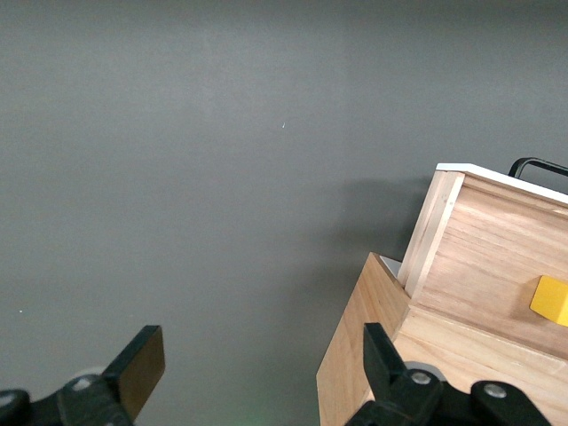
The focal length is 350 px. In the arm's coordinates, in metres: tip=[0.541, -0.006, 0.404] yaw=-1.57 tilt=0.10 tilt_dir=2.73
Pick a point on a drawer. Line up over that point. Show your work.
Drawer: at (478, 256)
Spot straight below the gripper: (290, 209)
Offset right in the picture ≈ 0.252 m
Offset up in the picture ≈ -0.048 m
Picture right, in the arm's axes = (cos(yaw), sin(yaw)) = (cos(-1.57), sin(-1.57)) = (0.001, -1.000)
Picture up, in the arm's axes = (-sin(yaw), cos(yaw)) = (1.000, 0.001)
Move = offset right · picture right + offset up · picture up = 0.252 · (0.001, -1.000) + (-0.048) · (1.000, 0.001) = (-0.048, -0.252) m
New position = tip + move = (0.541, -0.006) + (-0.048, -0.252) = (0.493, -0.258) m
Length of the move = √((-0.048)² + (-0.252)²) = 0.257 m
Already lined up (within 0.02 m)? 0.257 ≥ 0.02, so no
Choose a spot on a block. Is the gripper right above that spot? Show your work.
Block: at (551, 299)
Spot straight below the gripper: (290, 209)
Offset right in the picture ≈ 0.328 m
Offset up in the picture ≈ -0.094 m
Picture right, in the arm's axes = (cos(yaw), sin(yaw)) = (cos(-1.57), sin(-1.57)) = (0.001, -1.000)
Picture up, in the arm's axes = (-sin(yaw), cos(yaw)) = (1.000, 0.001)
Move = offset right · picture right + offset up · picture up = 0.328 · (0.001, -1.000) + (-0.094) · (1.000, 0.001) = (-0.094, -0.328) m
New position = tip + move = (0.541, -0.006) + (-0.094, -0.328) = (0.447, -0.334) m
Length of the move = √((-0.094)² + (-0.328)²) = 0.341 m
Lined up (within 0.02 m)? 0.341 ≥ 0.02, so no
